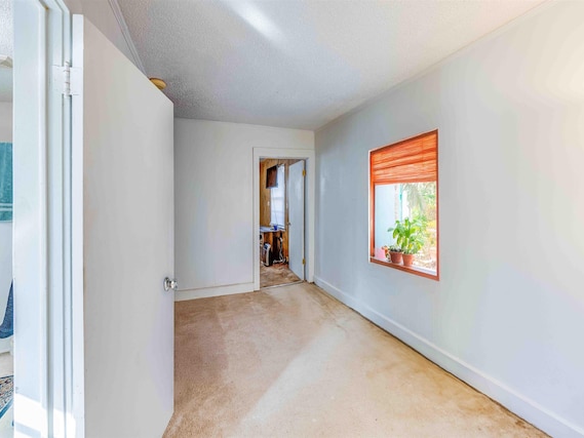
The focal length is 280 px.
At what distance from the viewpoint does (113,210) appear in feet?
3.47

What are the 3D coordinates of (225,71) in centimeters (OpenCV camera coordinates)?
(-54, -120, 230)

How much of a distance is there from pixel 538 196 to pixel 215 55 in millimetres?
2251

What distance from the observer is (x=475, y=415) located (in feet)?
5.36

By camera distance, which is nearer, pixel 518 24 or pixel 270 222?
pixel 518 24

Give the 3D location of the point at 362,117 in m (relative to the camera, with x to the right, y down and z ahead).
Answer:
(0.76, -1.10, 3.04)

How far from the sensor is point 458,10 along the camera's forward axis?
5.05 ft

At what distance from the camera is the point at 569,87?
4.68 ft

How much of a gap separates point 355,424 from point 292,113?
300 cm

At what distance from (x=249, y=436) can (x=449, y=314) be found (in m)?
1.57

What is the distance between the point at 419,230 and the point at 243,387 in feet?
6.16

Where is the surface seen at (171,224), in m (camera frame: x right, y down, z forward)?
(-0.69, 0.03, 1.62)

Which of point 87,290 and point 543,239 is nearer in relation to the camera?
point 87,290

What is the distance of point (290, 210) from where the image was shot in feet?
16.3

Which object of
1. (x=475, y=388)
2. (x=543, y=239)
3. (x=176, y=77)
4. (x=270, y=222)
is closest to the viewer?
(x=543, y=239)

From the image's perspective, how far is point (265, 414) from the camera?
5.44 feet

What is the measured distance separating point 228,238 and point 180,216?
0.68 metres

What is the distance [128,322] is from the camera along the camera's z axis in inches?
45.8

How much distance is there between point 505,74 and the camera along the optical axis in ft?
5.52

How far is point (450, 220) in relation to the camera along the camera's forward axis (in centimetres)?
209

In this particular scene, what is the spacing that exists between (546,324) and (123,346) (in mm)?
2100

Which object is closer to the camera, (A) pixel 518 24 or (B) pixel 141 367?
(B) pixel 141 367

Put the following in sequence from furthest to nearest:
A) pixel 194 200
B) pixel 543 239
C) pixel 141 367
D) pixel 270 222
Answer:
pixel 270 222 > pixel 194 200 > pixel 543 239 > pixel 141 367
